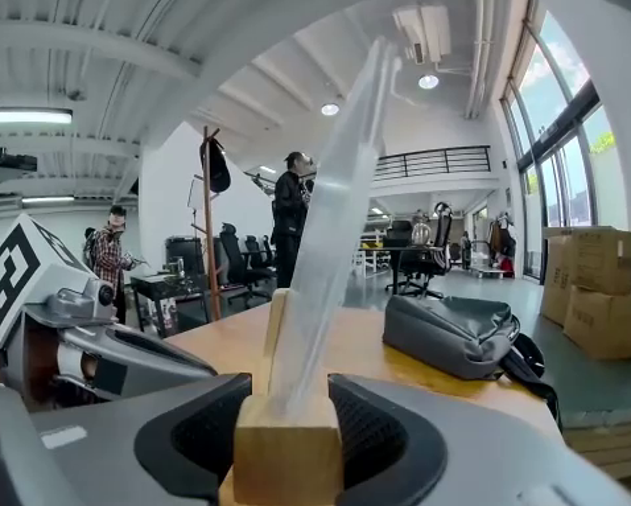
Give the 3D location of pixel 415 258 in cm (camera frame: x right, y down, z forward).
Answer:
(122.7, 5.0, 236.7)

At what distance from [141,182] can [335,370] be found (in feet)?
10.76

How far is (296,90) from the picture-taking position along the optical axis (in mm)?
4206

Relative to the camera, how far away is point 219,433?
63 millimetres

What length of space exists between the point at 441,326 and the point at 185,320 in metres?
2.13

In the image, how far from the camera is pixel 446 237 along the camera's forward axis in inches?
84.84

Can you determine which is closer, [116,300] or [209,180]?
[209,180]

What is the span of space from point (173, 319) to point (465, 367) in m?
2.17

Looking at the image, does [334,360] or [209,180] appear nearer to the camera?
[334,360]

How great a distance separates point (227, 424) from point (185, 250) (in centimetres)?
313.4

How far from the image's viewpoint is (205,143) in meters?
0.90

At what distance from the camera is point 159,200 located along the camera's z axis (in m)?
2.39

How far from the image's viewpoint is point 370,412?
65mm

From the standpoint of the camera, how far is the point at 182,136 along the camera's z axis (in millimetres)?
2752

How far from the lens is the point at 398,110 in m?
5.21

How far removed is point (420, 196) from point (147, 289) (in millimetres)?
6533

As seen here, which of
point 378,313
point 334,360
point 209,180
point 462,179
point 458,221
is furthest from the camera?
point 458,221

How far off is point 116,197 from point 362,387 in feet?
18.92

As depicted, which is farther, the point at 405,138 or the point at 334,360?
the point at 405,138

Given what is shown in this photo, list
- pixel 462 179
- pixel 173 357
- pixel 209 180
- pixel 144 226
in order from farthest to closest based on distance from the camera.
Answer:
pixel 462 179 → pixel 144 226 → pixel 209 180 → pixel 173 357

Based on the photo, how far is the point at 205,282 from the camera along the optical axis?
1575mm

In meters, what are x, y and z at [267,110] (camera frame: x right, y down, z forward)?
(-1.171, -3.828, 4.669)

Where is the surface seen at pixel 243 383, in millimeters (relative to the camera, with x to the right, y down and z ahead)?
(-36, 67, 85)
